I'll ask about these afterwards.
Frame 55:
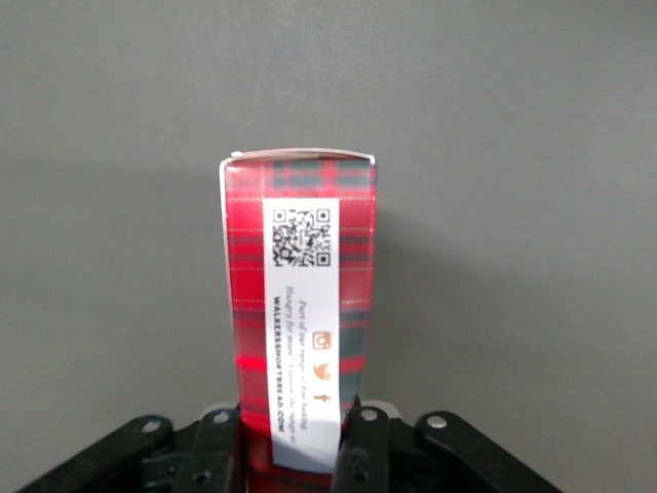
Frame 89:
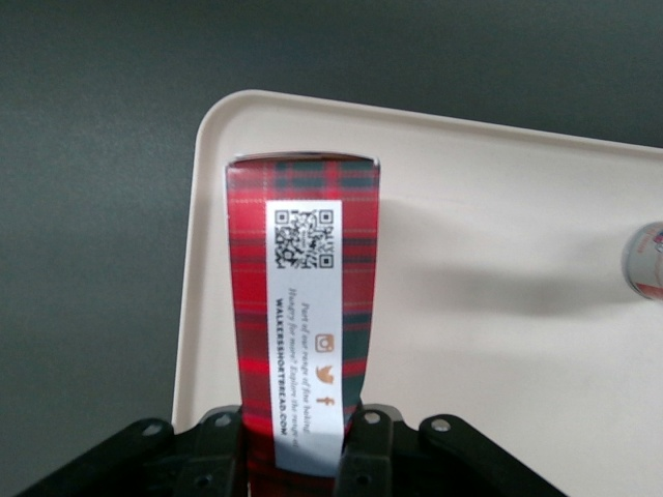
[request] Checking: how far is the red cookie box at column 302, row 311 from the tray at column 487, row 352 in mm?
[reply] 202 millimeters
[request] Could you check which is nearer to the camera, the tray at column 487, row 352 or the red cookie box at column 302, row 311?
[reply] The red cookie box
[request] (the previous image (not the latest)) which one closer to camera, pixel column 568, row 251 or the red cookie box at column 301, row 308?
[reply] The red cookie box at column 301, row 308
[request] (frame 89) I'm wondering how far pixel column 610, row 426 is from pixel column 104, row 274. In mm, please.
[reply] 359 millimeters
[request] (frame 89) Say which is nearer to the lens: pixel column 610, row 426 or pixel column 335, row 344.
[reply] Pixel column 335, row 344
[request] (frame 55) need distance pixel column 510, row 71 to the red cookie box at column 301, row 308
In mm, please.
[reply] 251 millimeters
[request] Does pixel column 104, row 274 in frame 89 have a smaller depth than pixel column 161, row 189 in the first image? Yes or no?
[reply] Yes
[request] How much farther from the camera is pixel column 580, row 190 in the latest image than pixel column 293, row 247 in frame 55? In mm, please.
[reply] 154 millimeters
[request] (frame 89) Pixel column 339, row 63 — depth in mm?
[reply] 249 millimeters
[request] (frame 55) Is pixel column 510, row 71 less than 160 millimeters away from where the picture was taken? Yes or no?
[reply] No
